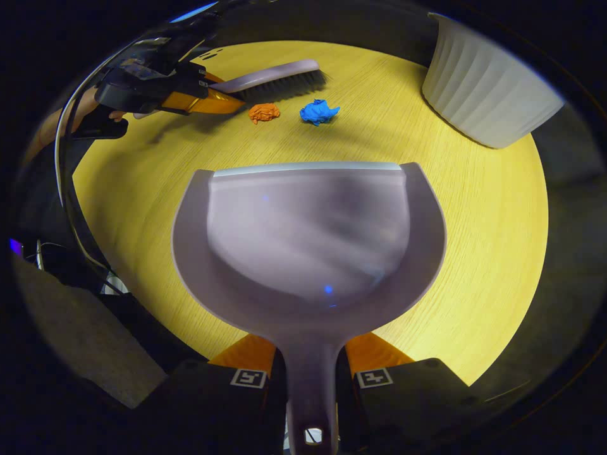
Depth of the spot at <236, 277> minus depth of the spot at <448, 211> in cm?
-2.7 cm
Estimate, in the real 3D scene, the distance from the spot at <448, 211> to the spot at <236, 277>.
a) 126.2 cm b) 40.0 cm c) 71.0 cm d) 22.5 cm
d
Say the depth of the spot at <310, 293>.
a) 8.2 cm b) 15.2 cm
b
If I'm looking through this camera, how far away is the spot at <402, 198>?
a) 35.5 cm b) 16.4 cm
b
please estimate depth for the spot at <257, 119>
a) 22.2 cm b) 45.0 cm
a
